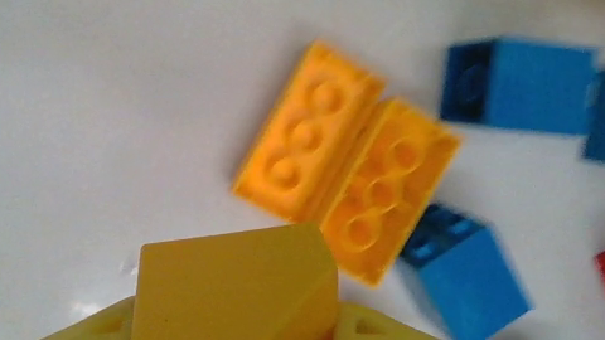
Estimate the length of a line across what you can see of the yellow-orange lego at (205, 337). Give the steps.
Physical span ≈ 3.0 cm
Opposite edges: (131, 337), (330, 337)
Apparent span = 330 - 131 = 199 px
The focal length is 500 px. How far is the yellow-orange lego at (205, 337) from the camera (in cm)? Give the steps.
Distance from the camera = focal length · physical span / apparent span = 500 · 3.0 / 199 = 7.5 cm
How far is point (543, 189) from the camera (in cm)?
20.9
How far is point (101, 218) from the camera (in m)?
0.188
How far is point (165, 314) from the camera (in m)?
0.072
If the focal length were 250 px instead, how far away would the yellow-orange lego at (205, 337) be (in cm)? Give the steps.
Distance from the camera = focal length · physical span / apparent span = 250 · 3.0 / 199 = 3.8 cm
